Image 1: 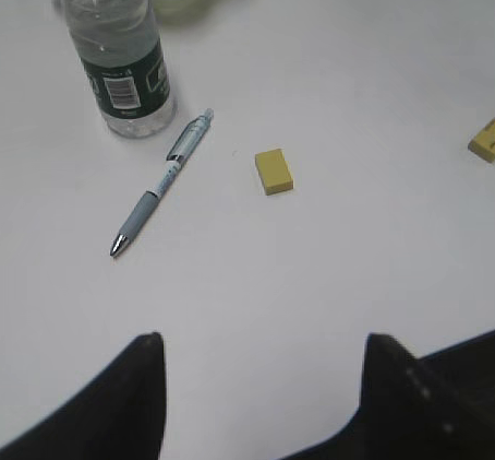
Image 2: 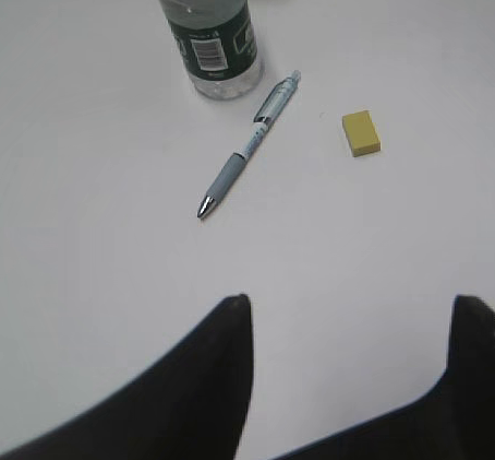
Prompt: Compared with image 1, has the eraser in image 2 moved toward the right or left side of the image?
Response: right

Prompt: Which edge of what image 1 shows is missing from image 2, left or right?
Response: right

